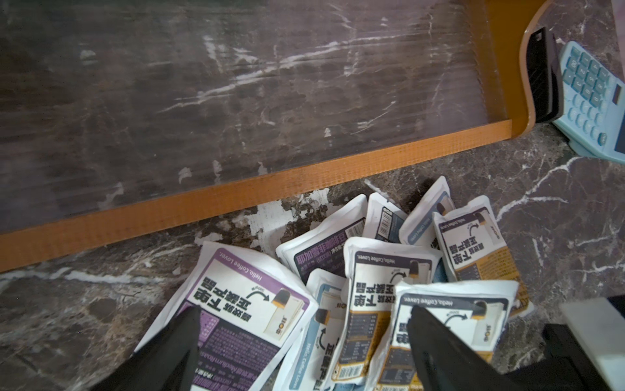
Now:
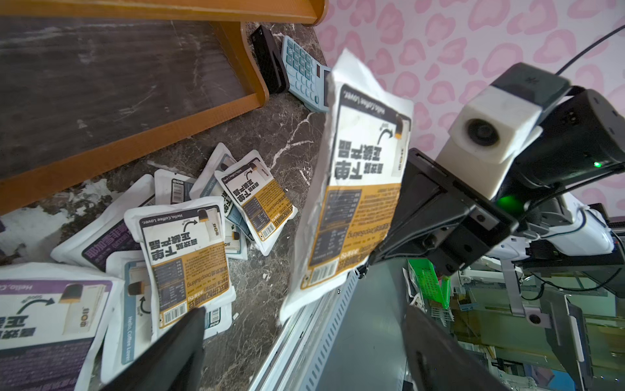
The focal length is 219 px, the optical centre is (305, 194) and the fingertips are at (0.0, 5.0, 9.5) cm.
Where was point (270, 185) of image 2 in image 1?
[498, 253]
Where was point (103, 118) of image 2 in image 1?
[344, 129]
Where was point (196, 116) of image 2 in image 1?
[431, 141]
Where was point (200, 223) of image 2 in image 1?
[408, 278]
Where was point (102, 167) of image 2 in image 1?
[335, 179]
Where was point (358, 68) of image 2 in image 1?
out of view
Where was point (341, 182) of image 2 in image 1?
out of view
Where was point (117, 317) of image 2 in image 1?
[300, 338]
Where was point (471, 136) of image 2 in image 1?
out of view
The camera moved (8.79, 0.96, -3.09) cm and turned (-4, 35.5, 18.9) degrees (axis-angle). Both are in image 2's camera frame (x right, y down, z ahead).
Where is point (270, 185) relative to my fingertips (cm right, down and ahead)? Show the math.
Same point in image 1: (498, 253)
Lens distortion: small
Without the rotation = (498, 253) rotated by (4, -35.5, -18.9) degrees = (332, 195)
Parallax in x = 332 - 270 = 62 px
Pixels from centre = 332 - 305 = 27 px
Depth = (focal length * move right - pixels from centre * move ahead) / parallax = (219 * 8.79 - 27 * (-3.09)) / 62 = (1925.01 - (-83.43)) / 62 = 2008.44 / 62 = 32.4 cm
Right of the camera = (x - centre x) * depth / focal length = (270 - 305) * 32.4 / 219 = -5.2 cm
Down from the camera = (y - centre y) * depth / focal length = (185 - 194) * 32.4 / 219 = -1.3 cm
Offset = (right, down, depth) - fingertips = (-5.2, -1.3, 32.4) - (0.0, 5.0, 9.5) = (-5.2, -6.3, 22.9) cm
Between the fingers? no
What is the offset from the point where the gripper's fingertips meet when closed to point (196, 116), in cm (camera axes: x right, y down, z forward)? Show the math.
Same point in image 1: (431, 141)
Lens distortion: small
Without the rotation = (431, 141) rotated by (4, -35.5, -18.9) degrees = (263, 118)
Parallax in x = 263 - 196 = 67 px
Pixels from centre = 263 - 305 = -42 px
Depth = (focal length * move right - pixels from centre * move ahead) / parallax = (219 * 8.79 - (-42) * (-3.09)) / 67 = (1925.01 - 129.78) / 67 = 1795.23 / 67 = 26.8 cm
Right of the camera ≈ -13.4 cm
Down from the camera ≈ -9.0 cm
Offset = (right, down, depth) - fingertips = (-13.4, -9.0, 26.8) - (0.0, 5.0, 9.5) = (-13.4, -14.0, 17.3) cm
Between the fingers? no
